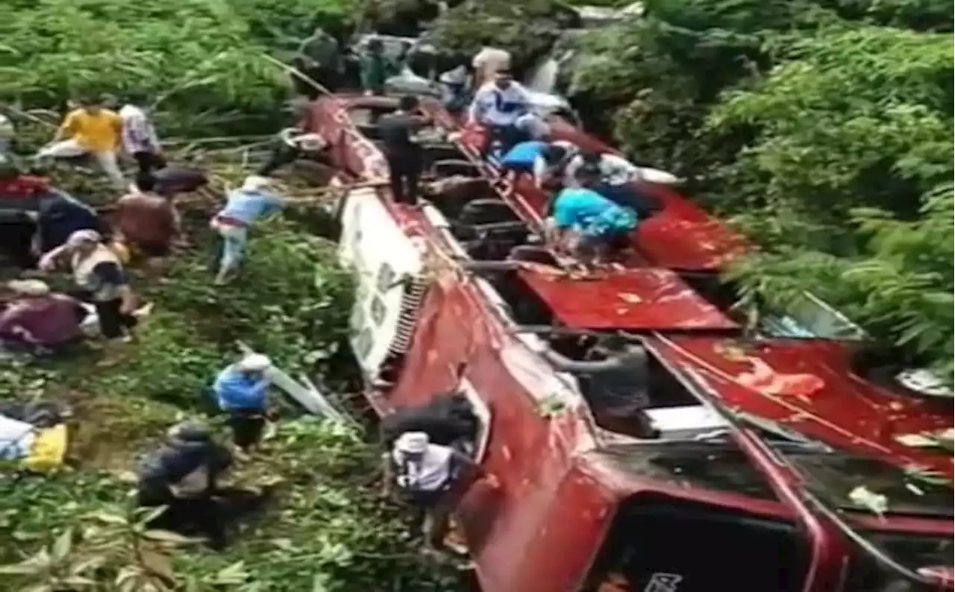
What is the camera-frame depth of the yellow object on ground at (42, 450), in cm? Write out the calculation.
Edges: (45, 427), (45, 471)
True size parallel to the image plane ≈ 24.9 cm
Apparent size = 471 - 427 = 44 px
Focal length ≈ 1730 px
Depth = focal length · true size / apparent size = 1730 · 24.9 / 44 = 979.0 cm
